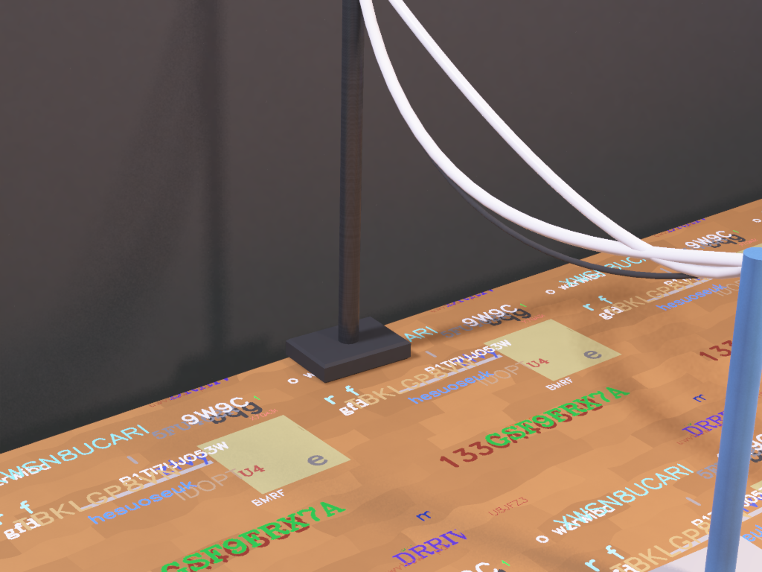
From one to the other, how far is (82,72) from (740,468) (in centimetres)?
53.7

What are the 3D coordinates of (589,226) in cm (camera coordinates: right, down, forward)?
(19.4, -5.5, 156.4)

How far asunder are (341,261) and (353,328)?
52 mm

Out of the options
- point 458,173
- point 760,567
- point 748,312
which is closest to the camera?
point 748,312

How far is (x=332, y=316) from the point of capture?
4.566 feet

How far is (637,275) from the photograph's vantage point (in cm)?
93.1

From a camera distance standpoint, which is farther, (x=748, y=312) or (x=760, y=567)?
(x=760, y=567)

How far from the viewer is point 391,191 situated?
1386mm

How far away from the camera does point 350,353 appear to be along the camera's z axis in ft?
3.913

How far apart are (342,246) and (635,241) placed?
301 mm

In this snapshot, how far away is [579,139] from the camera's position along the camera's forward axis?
151.3cm

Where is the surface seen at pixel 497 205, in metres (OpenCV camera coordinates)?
(0.071, -0.049, 1.023)

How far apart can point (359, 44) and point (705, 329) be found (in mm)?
362

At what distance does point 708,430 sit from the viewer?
1133mm

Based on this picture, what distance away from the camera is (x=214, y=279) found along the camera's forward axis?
1298mm

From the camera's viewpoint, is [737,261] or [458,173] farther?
[458,173]

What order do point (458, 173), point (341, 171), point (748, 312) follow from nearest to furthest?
point (748, 312) < point (458, 173) < point (341, 171)

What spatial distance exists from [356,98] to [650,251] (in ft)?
0.950

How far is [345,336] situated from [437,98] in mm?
272

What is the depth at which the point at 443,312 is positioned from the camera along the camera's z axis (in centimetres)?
129.2

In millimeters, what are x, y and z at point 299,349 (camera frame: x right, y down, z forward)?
(-58, 45, 1200)

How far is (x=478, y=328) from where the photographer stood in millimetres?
1269
